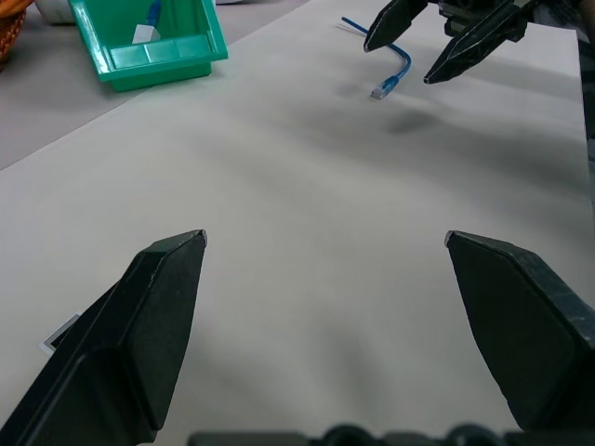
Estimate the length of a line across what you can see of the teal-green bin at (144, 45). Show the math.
Physical size ≈ 12.3 cm
Endpoints: (86, 45), (225, 45)
Apparent size = 225 - 86 = 139 px
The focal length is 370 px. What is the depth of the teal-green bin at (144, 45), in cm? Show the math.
Distance from the camera = focal length · physical size / apparent size = 370 · 12.3 / 139 = 32.7 cm
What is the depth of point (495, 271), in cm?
8.1
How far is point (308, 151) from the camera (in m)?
0.29
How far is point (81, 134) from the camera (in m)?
0.30
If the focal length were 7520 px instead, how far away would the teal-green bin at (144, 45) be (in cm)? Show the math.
Distance from the camera = focal length · physical size / apparent size = 7520 · 12.3 / 139 = 665.4 cm
